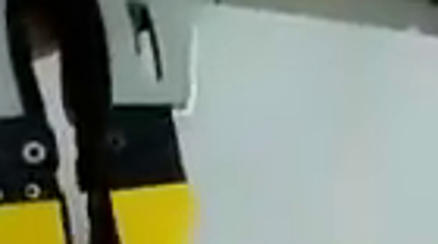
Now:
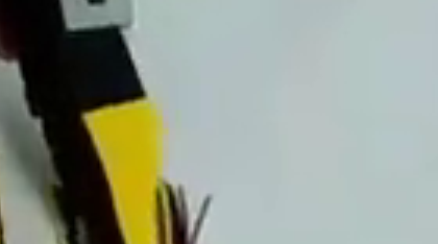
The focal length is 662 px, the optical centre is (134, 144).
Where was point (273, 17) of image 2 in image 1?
[334, 118]
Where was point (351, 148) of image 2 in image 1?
out of view
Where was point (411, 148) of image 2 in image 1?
out of view
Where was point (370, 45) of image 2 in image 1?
[422, 151]
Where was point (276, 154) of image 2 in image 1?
out of view
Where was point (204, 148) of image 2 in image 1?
out of view
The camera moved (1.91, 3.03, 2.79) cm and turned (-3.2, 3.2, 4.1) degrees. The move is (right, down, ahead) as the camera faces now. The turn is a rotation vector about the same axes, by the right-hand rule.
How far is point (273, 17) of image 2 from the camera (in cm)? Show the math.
Same point in image 1: (334, 118)
Lens distortion: too large to triangulate
Depth by eye ≈ 40.6 cm
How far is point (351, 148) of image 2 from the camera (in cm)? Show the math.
Same point in image 1: out of view, so can't triangulate
Depth by eye ≈ 26.7 cm
